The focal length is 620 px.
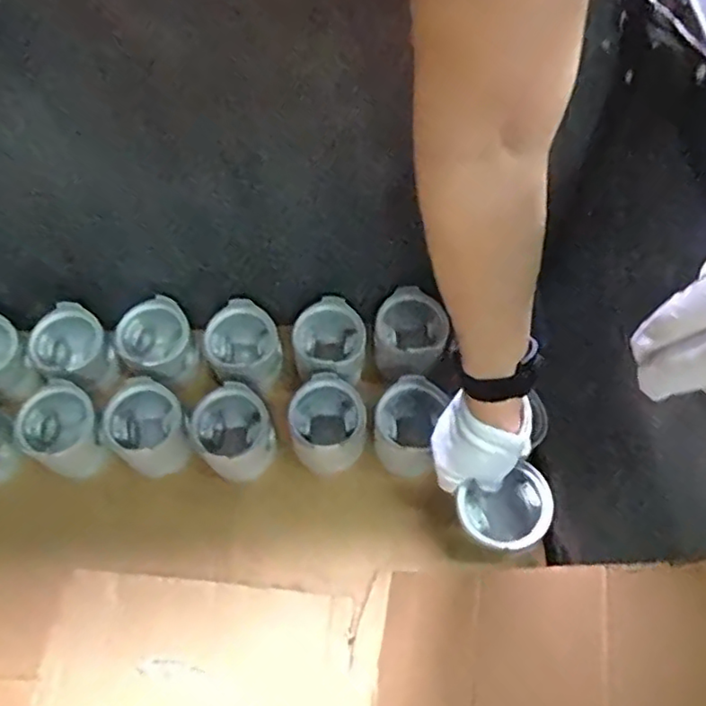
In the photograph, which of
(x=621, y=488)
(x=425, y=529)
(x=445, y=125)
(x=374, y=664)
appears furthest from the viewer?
(x=425, y=529)

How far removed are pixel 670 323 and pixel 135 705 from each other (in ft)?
1.950

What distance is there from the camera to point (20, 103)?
489 millimetres

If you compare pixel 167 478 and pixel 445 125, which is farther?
pixel 167 478

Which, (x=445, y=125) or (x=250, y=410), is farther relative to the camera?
(x=250, y=410)

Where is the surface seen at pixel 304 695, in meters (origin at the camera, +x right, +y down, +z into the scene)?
(-0.048, 0.339, 0.613)

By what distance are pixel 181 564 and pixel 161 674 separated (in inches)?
4.17

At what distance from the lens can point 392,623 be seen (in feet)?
2.029

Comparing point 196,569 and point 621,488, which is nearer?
point 621,488

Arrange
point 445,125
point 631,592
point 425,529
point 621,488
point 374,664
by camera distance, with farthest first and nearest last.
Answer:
point 425,529, point 374,664, point 621,488, point 631,592, point 445,125

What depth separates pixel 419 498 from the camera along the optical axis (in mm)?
695

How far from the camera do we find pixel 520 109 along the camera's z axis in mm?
302

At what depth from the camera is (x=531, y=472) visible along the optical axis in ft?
1.856

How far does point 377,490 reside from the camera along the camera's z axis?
0.705 meters

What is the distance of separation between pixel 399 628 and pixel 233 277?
0.411m

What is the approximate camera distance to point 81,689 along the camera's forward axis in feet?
1.998

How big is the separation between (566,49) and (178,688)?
0.637 meters

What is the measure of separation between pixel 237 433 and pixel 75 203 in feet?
0.965

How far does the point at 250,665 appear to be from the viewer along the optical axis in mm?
629

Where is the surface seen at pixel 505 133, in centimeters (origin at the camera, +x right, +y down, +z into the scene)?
(7.8, -11.2, 31.7)

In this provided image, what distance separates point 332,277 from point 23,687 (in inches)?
21.12

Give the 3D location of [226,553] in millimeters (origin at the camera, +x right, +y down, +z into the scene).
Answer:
(-138, 220, 678)

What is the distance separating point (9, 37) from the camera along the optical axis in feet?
1.399
